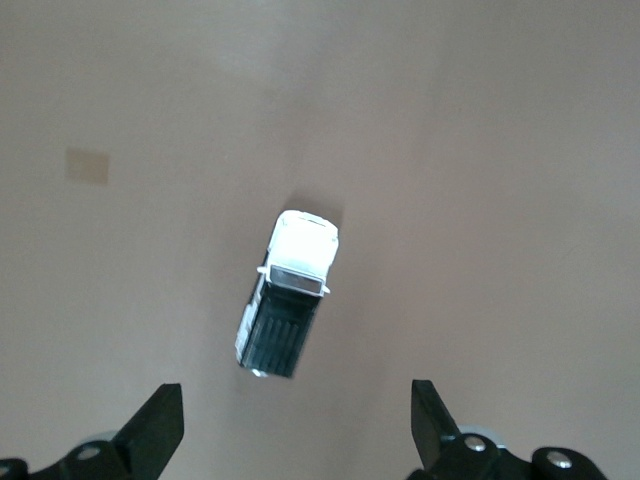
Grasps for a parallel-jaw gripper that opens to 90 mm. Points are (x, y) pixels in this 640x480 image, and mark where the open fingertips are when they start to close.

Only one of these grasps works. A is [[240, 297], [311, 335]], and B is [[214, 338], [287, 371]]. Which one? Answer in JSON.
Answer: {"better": "A", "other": "off_balance"}

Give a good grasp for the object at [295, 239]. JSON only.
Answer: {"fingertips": [[241, 271], [326, 300]]}

